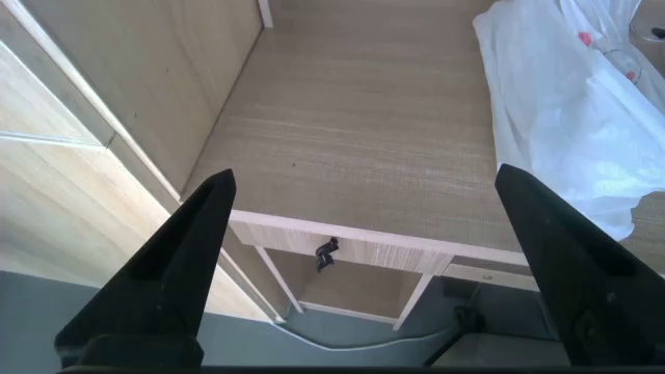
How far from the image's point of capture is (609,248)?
0.082 metres

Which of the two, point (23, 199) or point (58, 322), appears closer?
point (23, 199)

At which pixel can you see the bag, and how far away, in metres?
[582, 104], 0.276 metres

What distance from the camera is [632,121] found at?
0.826 feet

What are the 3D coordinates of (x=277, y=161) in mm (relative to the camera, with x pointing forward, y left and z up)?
(410, 65, 40)

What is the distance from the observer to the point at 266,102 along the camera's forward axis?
18.18 inches

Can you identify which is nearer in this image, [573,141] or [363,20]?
[573,141]

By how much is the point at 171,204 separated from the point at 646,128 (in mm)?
447

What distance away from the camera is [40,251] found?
2.121 feet

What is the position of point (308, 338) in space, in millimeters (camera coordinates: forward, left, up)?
(984, 68, -422)

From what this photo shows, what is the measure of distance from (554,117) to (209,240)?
31.0 cm

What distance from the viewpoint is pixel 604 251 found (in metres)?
0.083

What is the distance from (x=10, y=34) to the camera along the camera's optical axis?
205mm

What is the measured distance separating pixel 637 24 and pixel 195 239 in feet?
2.472

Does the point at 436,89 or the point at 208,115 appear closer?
the point at 208,115

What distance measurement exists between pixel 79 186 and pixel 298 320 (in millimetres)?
777

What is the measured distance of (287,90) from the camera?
0.473 meters

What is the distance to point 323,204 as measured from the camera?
0.378 m
